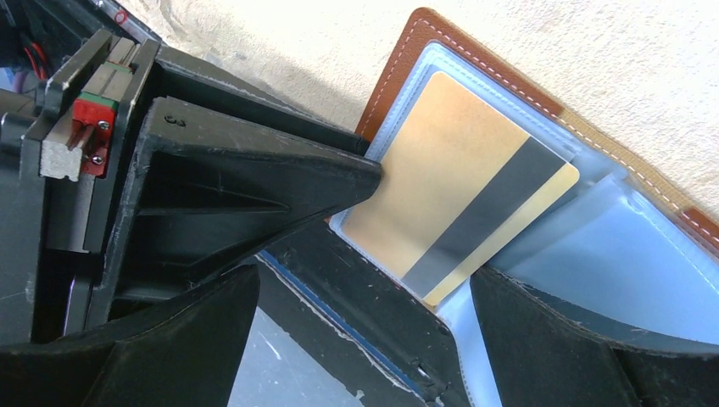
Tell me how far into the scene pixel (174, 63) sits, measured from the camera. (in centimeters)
11.9 cm or so.
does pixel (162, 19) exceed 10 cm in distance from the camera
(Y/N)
Y.
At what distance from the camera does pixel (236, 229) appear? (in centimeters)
Its depth is about 12.7 cm.
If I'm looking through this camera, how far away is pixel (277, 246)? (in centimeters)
Maybe 22.0 cm.
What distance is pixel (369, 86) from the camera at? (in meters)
Around 0.145 m.
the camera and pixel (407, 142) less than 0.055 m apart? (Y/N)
N.
